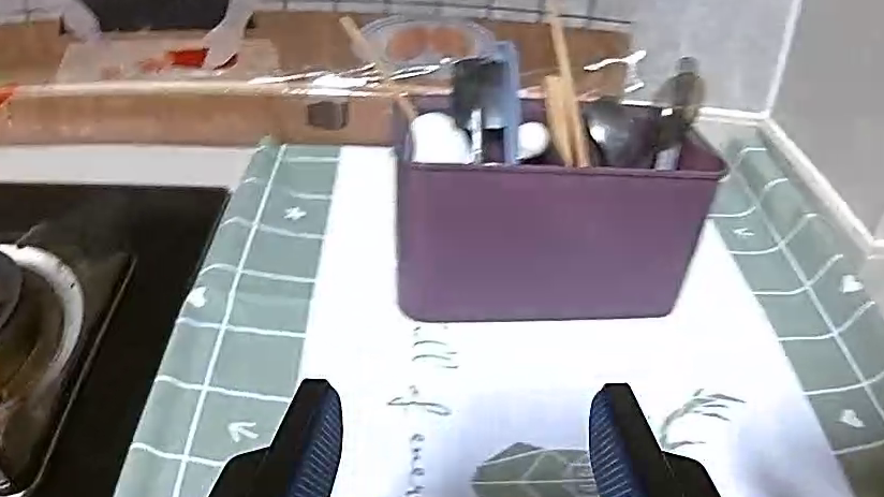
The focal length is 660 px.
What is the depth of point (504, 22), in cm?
51.0
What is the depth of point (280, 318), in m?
0.379
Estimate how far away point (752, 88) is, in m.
0.550
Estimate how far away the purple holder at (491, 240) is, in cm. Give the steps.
Actual span: about 17.7 cm
Edge pixels: (396, 223), (701, 230)
Span in the image = sqrt((701 - 396)^2 + (230 - 223)^2) = 305 px
Distance from the camera = focal length * actual span / span in the image = 660 * 17.7 / 305 = 38.3 cm
